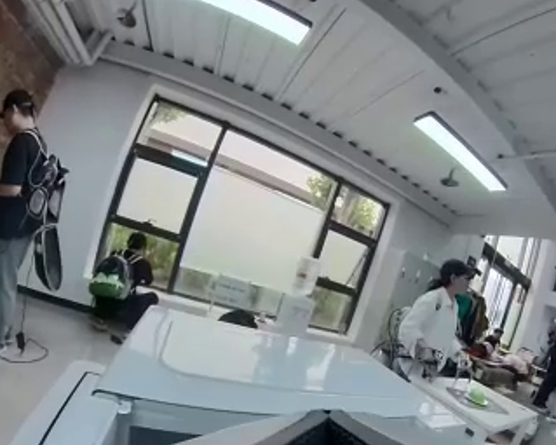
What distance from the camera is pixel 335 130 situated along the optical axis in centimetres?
319.0

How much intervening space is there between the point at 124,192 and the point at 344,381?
10.893 ft

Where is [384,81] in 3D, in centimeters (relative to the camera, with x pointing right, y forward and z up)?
(85.2, 209.3, 124.4)

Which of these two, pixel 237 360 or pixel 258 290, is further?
pixel 258 290

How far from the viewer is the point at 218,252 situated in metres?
3.264

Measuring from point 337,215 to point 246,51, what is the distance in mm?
2309

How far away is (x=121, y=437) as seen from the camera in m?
0.155

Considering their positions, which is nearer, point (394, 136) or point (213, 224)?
point (394, 136)

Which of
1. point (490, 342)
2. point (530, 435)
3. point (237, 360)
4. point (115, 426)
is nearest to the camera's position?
point (115, 426)

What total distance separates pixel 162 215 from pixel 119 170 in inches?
27.52

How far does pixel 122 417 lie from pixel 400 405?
321mm

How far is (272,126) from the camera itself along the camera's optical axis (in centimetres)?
322.8

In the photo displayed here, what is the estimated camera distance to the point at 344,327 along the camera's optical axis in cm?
373.1

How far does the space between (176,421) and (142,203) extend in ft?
10.696

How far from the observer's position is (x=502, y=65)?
1.326 metres

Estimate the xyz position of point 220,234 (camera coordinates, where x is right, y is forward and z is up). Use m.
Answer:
(-0.706, 3.283, -0.139)

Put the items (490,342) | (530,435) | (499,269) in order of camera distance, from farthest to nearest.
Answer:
(499,269)
(490,342)
(530,435)

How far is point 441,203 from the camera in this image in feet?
12.233

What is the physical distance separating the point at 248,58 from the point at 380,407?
2.925m

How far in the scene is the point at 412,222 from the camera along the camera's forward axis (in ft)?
12.278

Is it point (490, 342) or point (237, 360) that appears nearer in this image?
point (237, 360)

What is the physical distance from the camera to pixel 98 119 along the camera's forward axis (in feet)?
8.808

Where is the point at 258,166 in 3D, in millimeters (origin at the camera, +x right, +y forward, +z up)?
(-249, 3474, 716)
